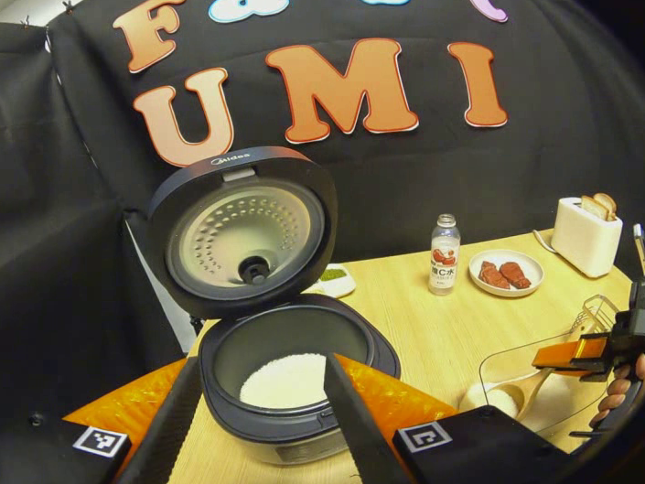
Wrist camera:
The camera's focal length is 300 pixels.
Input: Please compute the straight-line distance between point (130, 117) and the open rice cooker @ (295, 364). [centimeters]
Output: Approximately 94.3 centimeters.
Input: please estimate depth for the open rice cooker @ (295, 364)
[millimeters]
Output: Estimated at 433 millimeters.
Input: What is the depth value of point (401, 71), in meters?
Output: Point (401, 71) sits about 0.600 meters away.
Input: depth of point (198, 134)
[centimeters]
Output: Roughly 72.1 centimeters from the viewpoint.
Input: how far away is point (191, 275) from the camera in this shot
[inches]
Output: It's about 13.1 inches away.
